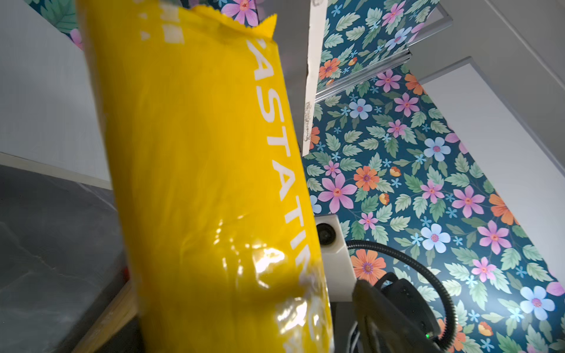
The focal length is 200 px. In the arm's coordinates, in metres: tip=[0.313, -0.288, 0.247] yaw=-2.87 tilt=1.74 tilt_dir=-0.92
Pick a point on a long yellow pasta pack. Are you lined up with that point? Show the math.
Long yellow pasta pack: pixel (199, 183)
Where the gripper would land if lowered straight down: below the image
Gap right in the image ≈ -0.055 m
Gap up in the image ≈ -0.034 m (as if seen from straight overhead; perspective puts the point's pixel above the landing spot)
Image right, in the arm's axes = (cos(yaw), sin(yaw)) = (cos(-2.87), sin(-2.87)) = (-0.963, -0.268)
Image up, in the arm's axes = (-sin(yaw), cos(yaw)) = (0.268, -0.963)
Move = gap right × image right + gap up × image up = -0.055 × (-0.963, -0.268) + (-0.034) × (0.268, -0.963) = (0.044, 0.047) m
New position = tip + move = (0.313, -0.288) + (0.044, 0.047) = (0.357, -0.241) m
Length of the move = √(0.044² + 0.047²) = 0.064 m
Lined up (within 0.02 m)? 0.064 ≥ 0.02, so no
